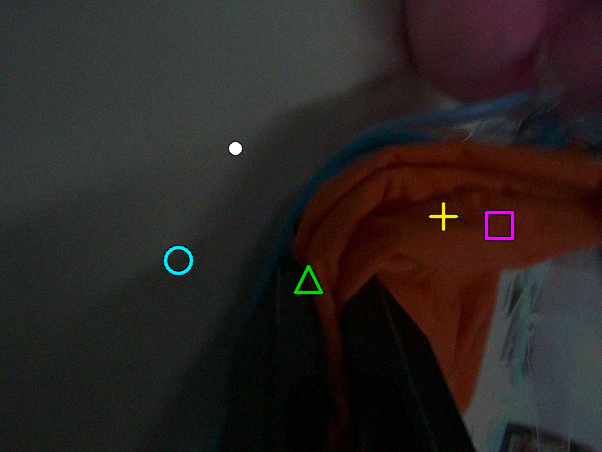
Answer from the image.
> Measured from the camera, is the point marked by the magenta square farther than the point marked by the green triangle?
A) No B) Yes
B
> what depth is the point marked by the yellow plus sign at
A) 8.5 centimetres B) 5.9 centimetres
A
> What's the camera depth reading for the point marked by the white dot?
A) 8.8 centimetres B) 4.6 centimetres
A
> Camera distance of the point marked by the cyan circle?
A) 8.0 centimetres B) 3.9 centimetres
A
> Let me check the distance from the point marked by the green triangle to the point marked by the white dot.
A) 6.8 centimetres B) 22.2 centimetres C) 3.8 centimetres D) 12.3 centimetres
C
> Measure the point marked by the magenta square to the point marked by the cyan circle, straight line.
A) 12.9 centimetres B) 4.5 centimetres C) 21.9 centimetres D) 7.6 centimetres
D
